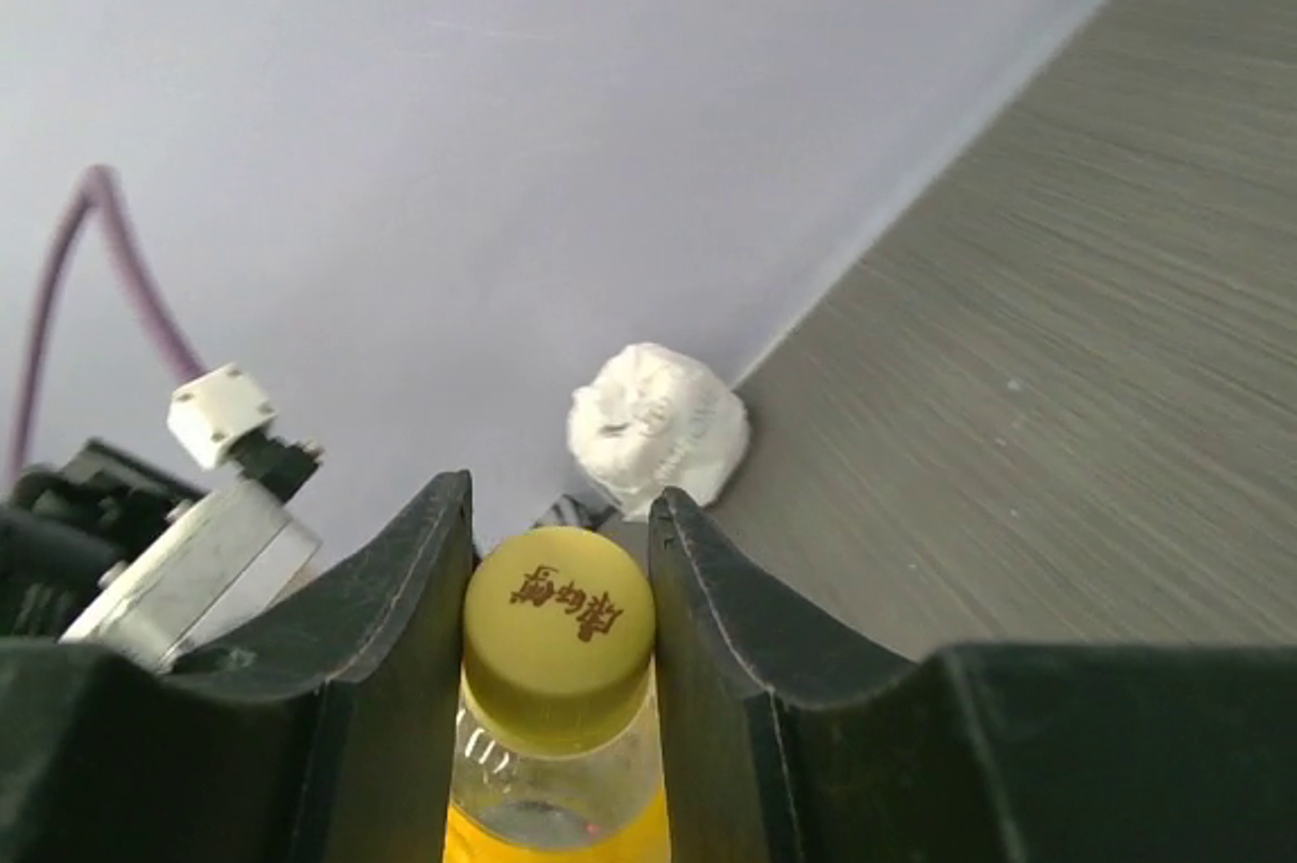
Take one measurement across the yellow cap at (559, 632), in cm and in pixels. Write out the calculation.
Physical span ~ 3.5 cm
Edges: (559, 527), (559, 755)
Apparent span = 755 - 527 = 228 px
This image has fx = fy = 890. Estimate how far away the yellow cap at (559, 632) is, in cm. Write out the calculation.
Distance from the camera = focal length * physical span / apparent span = 890 * 3.5 / 228 = 13.7 cm
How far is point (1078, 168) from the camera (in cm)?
65.7
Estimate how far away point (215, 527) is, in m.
0.193
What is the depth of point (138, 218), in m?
0.681
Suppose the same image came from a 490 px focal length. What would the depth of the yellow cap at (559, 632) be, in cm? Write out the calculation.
Distance from the camera = focal length * physical span / apparent span = 490 * 3.5 / 228 = 7.5 cm
